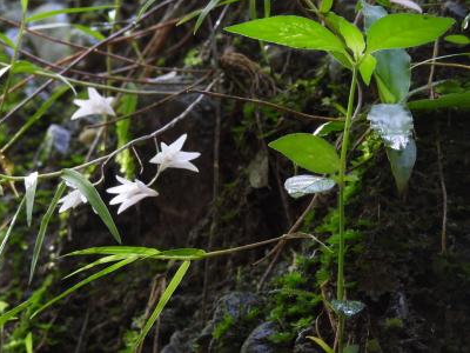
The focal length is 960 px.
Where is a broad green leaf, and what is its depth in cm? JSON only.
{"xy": [290, 33], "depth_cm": 61.2}
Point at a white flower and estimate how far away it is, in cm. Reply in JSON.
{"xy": [129, 193], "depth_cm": 70.9}
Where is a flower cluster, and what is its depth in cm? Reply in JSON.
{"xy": [126, 185], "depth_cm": 70.9}
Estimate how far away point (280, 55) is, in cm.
91.2
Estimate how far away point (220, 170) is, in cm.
88.6
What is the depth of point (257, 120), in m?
0.86
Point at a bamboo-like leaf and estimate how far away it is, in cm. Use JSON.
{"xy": [87, 281], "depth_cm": 63.4}
